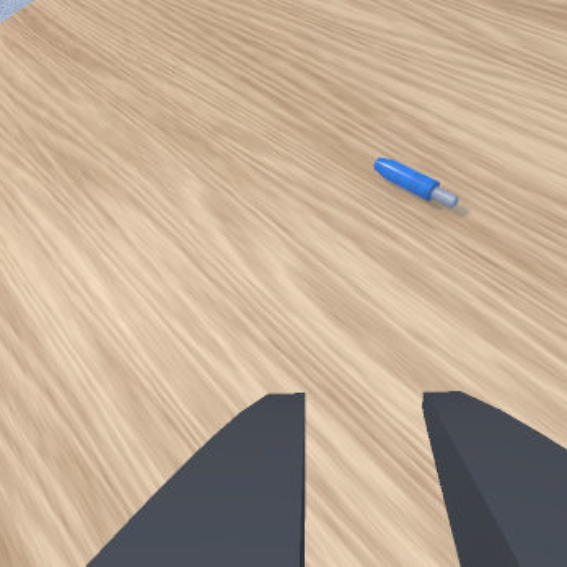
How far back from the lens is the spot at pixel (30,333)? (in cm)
22.4
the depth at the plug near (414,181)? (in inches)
7.8
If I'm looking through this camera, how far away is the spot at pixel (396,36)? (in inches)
10.1
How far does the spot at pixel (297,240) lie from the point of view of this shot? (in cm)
21.1
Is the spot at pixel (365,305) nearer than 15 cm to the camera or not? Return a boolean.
false
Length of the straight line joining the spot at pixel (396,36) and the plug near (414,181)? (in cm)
11.2
